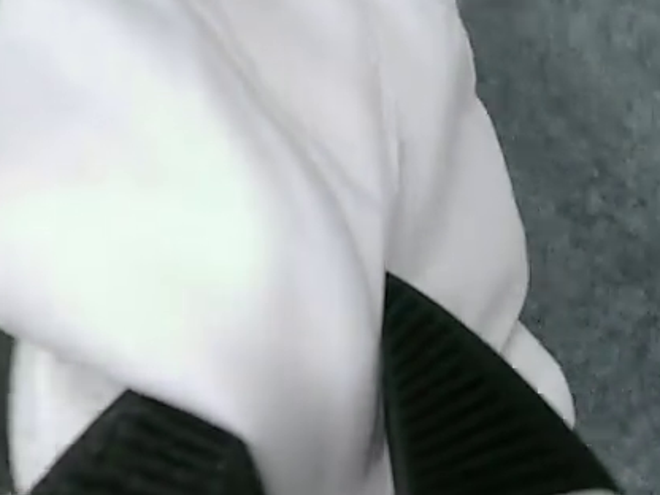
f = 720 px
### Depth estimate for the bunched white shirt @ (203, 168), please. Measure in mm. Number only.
116

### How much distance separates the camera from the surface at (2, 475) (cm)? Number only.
23.8

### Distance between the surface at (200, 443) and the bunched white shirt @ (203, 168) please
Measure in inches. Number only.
1.7

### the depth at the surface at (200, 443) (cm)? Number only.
9.4

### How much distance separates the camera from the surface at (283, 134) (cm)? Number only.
12.1

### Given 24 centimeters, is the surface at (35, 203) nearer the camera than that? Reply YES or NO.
YES

